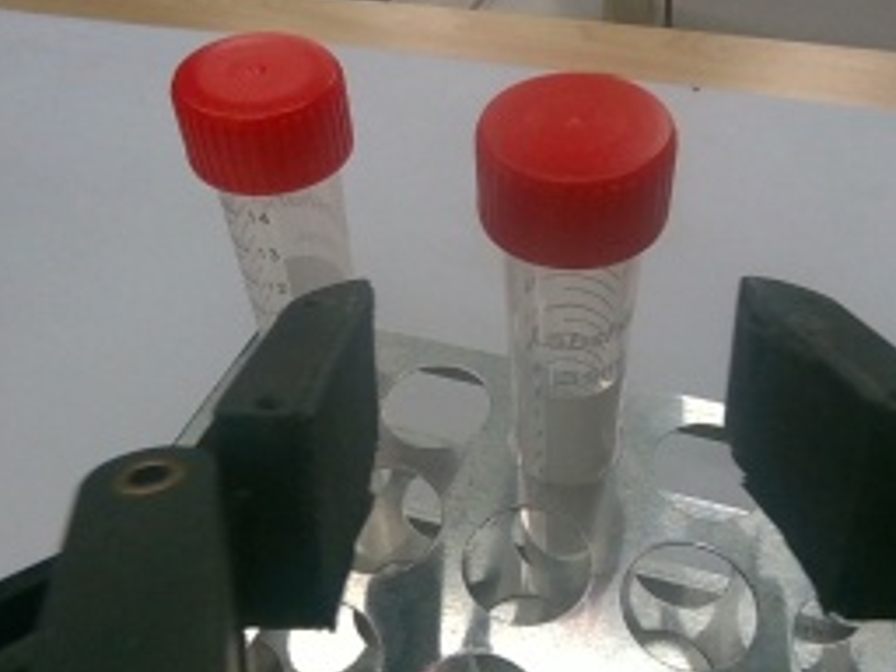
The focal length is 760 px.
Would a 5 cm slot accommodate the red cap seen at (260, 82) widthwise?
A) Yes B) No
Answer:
A) Yes
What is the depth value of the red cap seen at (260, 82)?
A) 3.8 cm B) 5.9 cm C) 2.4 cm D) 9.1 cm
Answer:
D) 9.1 cm
